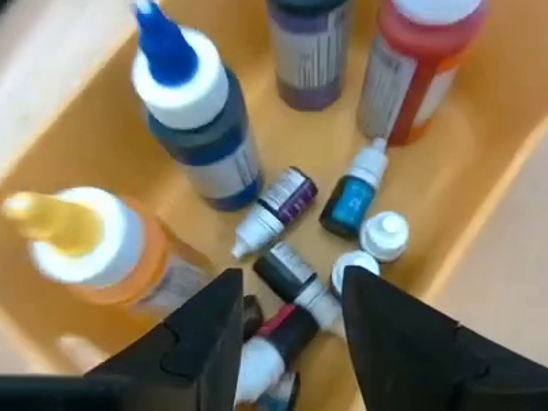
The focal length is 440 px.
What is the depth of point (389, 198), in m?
0.208
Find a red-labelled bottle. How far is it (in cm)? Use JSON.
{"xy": [433, 8], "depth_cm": 13.4}
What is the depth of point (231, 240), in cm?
21.2
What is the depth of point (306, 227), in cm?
20.9
